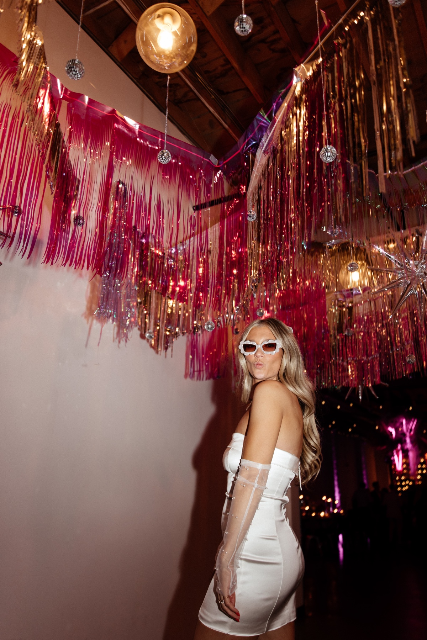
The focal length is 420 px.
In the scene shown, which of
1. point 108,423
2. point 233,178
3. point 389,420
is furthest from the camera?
point 389,420

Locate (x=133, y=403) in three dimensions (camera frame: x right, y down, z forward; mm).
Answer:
(-530, 558, 2789)

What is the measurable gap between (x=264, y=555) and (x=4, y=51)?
1853 millimetres

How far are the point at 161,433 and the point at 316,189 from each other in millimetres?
1960

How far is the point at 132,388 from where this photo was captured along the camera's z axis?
281cm

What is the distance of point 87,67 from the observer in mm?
2842

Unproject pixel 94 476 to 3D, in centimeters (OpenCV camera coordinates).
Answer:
(-68, 89, 239)

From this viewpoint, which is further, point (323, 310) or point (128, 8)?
point (323, 310)

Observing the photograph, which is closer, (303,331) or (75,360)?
(75,360)

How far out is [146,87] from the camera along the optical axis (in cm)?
335

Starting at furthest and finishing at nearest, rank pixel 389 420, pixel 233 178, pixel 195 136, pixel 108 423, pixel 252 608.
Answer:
pixel 389 420 > pixel 195 136 > pixel 108 423 > pixel 233 178 > pixel 252 608

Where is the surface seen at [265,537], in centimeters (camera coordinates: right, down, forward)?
(16, 66, 127)

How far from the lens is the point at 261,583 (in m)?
1.23

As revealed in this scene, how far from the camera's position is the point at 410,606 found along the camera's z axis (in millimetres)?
4055

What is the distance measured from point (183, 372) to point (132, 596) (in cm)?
148

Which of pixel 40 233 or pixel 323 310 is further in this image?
pixel 323 310

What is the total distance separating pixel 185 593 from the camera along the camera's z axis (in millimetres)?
2879

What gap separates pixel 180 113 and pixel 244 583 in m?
3.59

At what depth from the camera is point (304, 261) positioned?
2.88 meters

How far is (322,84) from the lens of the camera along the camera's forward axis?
1532mm

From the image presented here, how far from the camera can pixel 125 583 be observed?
244 centimetres

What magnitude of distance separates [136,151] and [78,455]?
5.33 feet

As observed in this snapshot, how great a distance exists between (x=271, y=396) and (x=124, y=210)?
1090 millimetres
